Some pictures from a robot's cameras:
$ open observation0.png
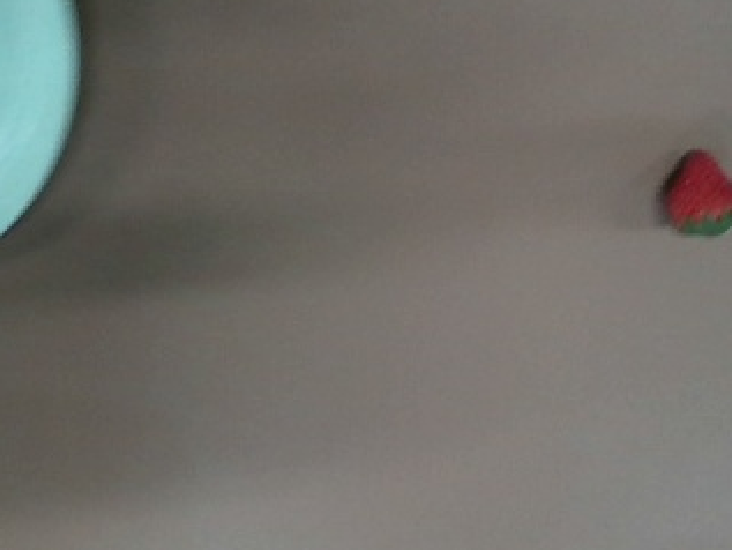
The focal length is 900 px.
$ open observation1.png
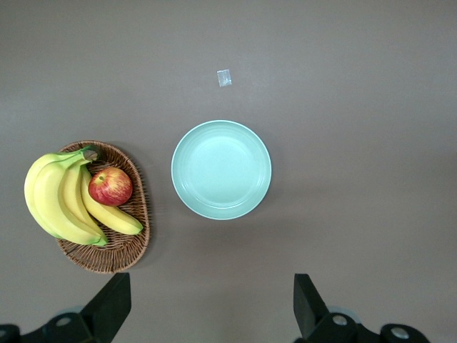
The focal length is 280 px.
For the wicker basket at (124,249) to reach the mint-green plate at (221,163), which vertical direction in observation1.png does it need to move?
up
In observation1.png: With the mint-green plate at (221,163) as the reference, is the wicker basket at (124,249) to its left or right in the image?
left
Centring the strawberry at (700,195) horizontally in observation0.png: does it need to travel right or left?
left
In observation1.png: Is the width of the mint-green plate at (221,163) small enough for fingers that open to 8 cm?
no
